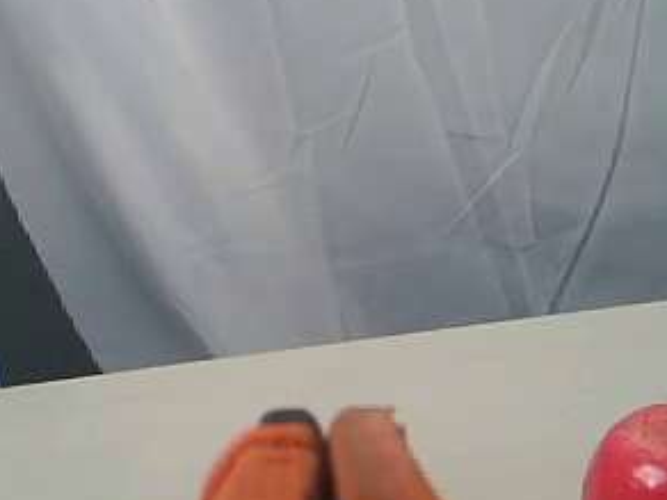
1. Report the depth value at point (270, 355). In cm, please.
Approx. 72.0 centimeters.
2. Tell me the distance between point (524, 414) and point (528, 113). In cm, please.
Approx. 28.8 centimeters.
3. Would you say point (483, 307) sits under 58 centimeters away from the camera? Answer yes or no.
No.
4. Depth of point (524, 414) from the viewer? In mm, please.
Approx. 609 millimeters.
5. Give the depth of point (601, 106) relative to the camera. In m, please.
Approx. 0.819 meters.
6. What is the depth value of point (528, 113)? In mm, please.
Approx. 822 millimeters.
